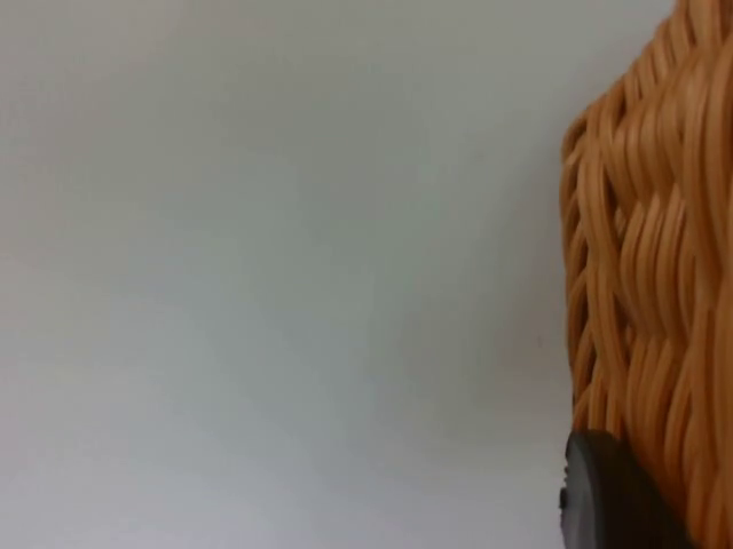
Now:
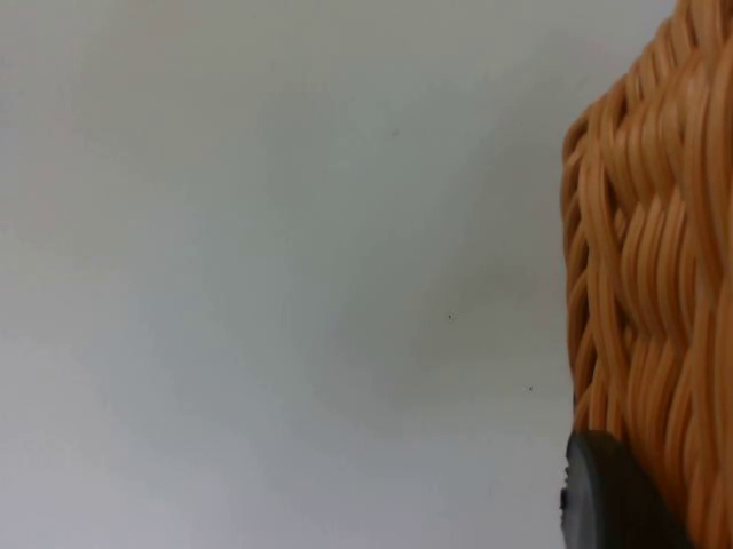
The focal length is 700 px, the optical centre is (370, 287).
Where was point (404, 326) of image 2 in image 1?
[493, 351]
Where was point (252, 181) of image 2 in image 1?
[342, 214]
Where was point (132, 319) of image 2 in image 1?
[234, 349]
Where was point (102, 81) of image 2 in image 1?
[204, 128]
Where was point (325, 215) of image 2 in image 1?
[412, 244]
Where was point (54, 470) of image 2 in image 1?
[166, 493]
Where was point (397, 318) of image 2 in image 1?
[486, 343]
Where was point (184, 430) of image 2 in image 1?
[284, 455]
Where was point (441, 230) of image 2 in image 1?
[527, 254]
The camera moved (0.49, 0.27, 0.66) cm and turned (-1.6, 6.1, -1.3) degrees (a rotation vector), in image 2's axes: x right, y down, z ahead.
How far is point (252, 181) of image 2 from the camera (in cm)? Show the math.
Match in image 1: (342, 214)
Lens distortion: small
Without the rotation = (342, 214) rotated by (1.6, -6.1, 1.3) degrees = (268, 192)
Disparity in x = 268 − 252 = 16 px
Pixels from centre = 268 − 370 = -102 px
Depth = (focal length × move right − pixels from centre × move ahead) ÷ disparity = (700 × 0.49 − (-102) × 0.66) ÷ 16 = (343 − (-67.32)) ÷ 16 = 410.32 ÷ 16 = 25.6 cm
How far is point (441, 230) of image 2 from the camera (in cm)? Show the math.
Match in image 1: (527, 254)
Lens distortion: small
Without the rotation = (527, 254) rotated by (1.6, -6.1, 1.3) degrees = (451, 238)
Disparity in x = 451 − 441 = 10 px
Pixels from centre = 451 − 370 = 81 px
Depth = (focal length × move right − pixels from centre × move ahead) ÷ disparity = (700 × 0.49 − 81 × 0.66) ÷ 10 = (343 − 53.46) ÷ 10 = 289.54 ÷ 10 = 29.0 cm
